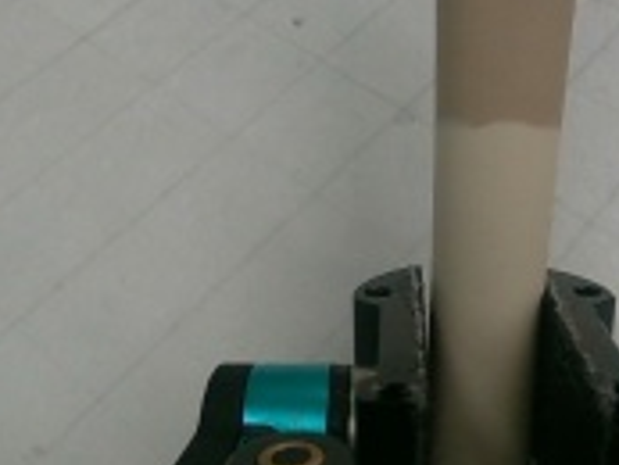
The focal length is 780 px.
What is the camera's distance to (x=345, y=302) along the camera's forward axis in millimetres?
120

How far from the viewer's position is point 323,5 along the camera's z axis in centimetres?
15.8

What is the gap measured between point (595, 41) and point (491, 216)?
0.083 meters

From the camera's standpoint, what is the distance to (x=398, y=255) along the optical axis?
0.124 m

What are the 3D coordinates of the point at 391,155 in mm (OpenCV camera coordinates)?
(15, -13, 136)

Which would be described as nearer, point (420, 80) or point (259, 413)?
point (259, 413)

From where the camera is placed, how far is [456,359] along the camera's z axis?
0.086 meters

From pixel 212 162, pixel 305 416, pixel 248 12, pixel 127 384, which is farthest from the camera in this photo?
pixel 248 12

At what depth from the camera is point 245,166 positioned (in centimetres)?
13.7

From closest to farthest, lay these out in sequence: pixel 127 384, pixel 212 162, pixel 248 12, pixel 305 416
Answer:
pixel 305 416 → pixel 127 384 → pixel 212 162 → pixel 248 12

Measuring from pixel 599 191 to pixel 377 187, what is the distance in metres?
0.037

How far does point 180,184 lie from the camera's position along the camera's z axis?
0.446 ft

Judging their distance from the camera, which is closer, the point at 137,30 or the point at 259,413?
the point at 259,413

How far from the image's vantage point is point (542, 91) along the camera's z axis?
0.261 ft

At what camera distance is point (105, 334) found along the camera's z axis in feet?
0.396

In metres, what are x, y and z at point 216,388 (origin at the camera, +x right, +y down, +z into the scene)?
(-0.009, 0.016, 0.081)

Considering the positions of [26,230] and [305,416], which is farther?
[26,230]

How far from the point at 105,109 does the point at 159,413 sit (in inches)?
2.39

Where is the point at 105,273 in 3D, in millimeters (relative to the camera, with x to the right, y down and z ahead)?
(-32, 7, 127)

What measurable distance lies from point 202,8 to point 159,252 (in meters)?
0.057

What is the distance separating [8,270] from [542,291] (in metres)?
0.085

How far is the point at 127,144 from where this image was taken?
0.465ft

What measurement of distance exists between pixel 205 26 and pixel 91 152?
0.115 feet
